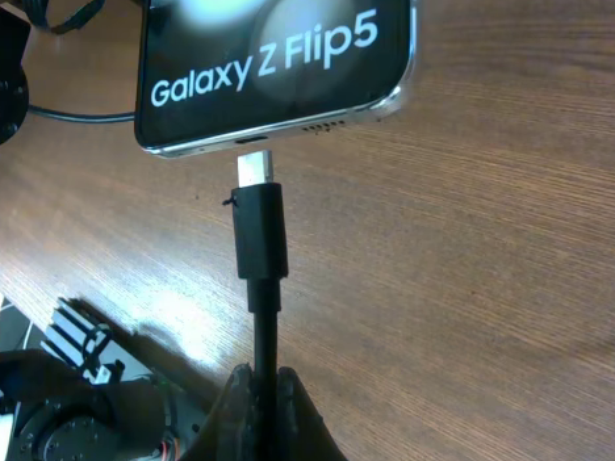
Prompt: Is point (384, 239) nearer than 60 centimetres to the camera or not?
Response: yes

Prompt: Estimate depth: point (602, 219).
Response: 26.8 centimetres

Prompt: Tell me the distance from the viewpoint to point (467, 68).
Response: 32.6 centimetres

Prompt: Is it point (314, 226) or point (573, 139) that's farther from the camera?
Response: point (314, 226)

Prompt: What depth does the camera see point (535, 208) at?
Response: 28.5 centimetres

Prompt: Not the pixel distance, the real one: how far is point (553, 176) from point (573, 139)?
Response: 2.6 centimetres

